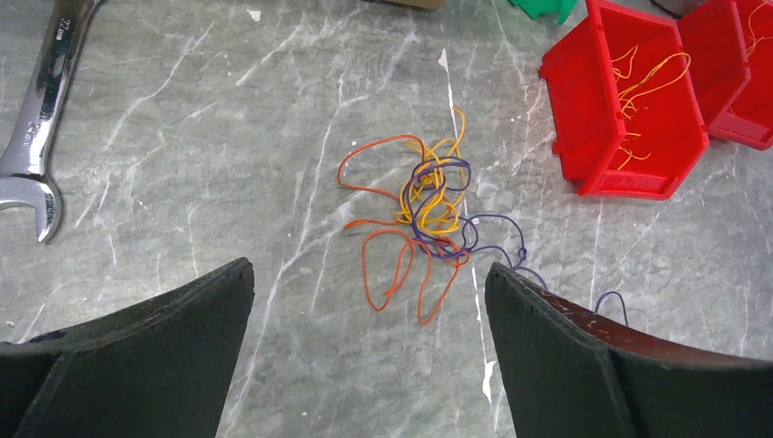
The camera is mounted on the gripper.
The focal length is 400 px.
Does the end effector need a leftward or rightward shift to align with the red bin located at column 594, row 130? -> right
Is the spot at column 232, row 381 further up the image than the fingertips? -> no
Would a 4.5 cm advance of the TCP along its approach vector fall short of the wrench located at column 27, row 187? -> yes
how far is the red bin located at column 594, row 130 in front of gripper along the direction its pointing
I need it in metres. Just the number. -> 0.213
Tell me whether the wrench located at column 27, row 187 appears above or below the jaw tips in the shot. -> above
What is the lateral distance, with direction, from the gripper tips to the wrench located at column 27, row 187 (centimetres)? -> left by 21.6
